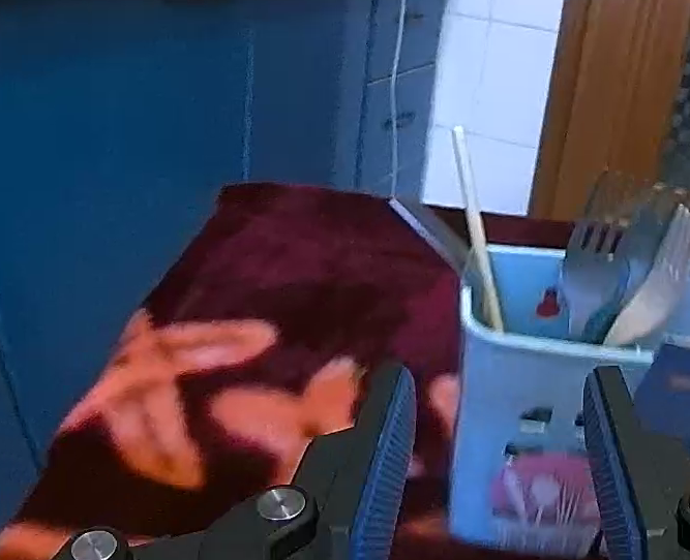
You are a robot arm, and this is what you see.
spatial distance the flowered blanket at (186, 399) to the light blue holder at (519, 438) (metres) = 0.18
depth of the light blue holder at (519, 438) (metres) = 0.21
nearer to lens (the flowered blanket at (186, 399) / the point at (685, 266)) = point at (685, 266)
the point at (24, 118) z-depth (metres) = 0.58
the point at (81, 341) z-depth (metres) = 0.75
